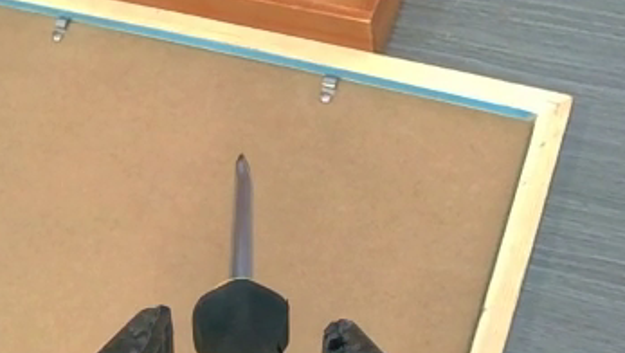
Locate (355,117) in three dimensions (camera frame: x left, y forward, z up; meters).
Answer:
(-0.023, 0.436, 0.031)

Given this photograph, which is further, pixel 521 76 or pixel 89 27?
pixel 89 27

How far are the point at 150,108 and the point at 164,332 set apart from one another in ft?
1.098

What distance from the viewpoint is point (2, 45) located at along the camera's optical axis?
0.489 meters

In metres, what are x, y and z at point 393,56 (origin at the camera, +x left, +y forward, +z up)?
(-0.046, 0.458, 0.068)

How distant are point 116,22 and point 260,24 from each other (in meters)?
0.095

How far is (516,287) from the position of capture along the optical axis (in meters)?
0.383

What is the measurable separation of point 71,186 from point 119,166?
0.030 meters

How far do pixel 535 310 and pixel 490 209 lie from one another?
5.5cm

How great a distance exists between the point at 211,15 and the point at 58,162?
12.4cm

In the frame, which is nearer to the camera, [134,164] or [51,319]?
[51,319]

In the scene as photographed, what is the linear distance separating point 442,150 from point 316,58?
0.087m

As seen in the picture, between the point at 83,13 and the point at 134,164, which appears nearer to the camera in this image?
the point at 134,164

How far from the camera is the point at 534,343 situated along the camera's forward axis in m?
0.384

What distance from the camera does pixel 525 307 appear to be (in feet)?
1.285

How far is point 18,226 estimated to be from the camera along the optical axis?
0.436 meters

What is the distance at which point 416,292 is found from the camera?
393 mm

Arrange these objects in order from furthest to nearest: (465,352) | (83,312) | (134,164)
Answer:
(134,164)
(83,312)
(465,352)

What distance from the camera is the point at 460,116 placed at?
429 mm

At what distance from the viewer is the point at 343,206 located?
0.416 m

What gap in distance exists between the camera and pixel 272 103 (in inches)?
17.57

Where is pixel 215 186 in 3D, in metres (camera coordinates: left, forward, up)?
(0.054, 0.430, -0.006)

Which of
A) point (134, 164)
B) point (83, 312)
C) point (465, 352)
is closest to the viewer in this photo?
point (465, 352)
